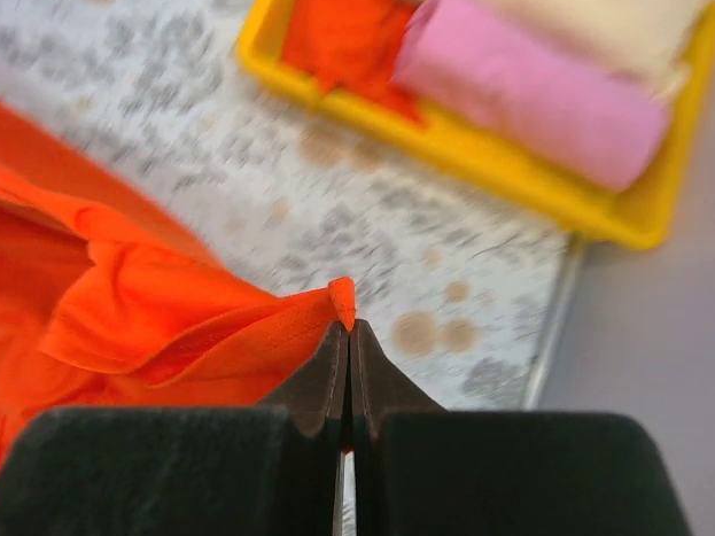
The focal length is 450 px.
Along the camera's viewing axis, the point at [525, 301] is 16in out.
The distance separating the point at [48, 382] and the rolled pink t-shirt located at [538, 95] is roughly 16in.
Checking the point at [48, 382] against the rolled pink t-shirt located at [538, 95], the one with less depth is the point at [48, 382].
